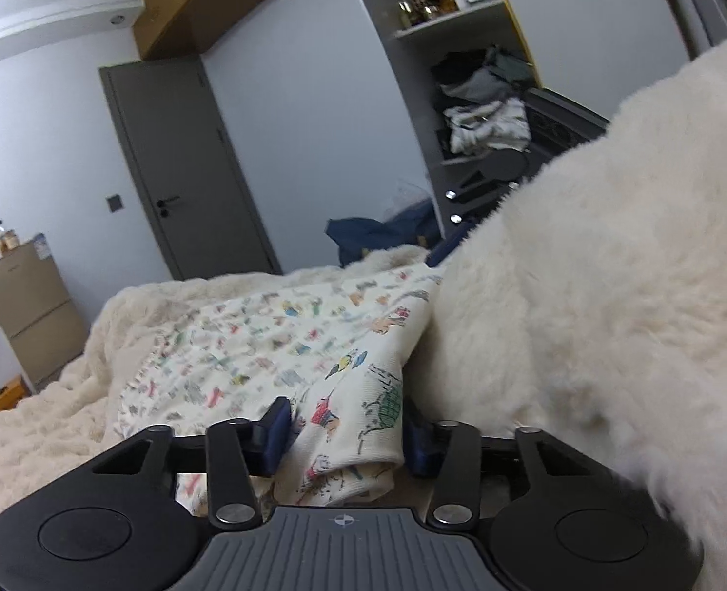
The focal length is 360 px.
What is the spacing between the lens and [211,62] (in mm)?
2181

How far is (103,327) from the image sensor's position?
0.746 meters

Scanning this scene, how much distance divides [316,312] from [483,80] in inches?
51.65

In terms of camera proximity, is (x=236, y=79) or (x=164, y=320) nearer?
(x=164, y=320)

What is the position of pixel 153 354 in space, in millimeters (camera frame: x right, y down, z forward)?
(-266, 71, 408)

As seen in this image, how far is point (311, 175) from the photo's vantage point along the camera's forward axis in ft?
7.419

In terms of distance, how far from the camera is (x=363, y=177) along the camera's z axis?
207.4cm

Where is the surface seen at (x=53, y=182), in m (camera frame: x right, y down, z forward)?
(-1.766, -0.700, 1.486)

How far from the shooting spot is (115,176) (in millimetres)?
1806

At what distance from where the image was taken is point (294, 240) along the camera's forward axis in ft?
8.578

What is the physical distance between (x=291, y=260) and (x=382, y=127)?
126.3cm

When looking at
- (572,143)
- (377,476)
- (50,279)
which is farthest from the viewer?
(50,279)

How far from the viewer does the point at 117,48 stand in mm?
1672

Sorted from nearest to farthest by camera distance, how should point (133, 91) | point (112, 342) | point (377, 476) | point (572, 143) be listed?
1. point (377, 476)
2. point (572, 143)
3. point (112, 342)
4. point (133, 91)

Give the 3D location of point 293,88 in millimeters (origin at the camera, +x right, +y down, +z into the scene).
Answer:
(-412, -1289, 1994)

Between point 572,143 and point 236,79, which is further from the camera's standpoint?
point 236,79

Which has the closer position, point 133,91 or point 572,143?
point 572,143

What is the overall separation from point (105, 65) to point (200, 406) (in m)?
2.653

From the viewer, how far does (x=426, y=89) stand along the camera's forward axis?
1337 millimetres

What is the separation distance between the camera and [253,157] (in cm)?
242.6

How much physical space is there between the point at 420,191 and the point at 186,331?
1.700 meters

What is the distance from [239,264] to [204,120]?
1115 mm

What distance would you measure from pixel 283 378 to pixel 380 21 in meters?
1.425
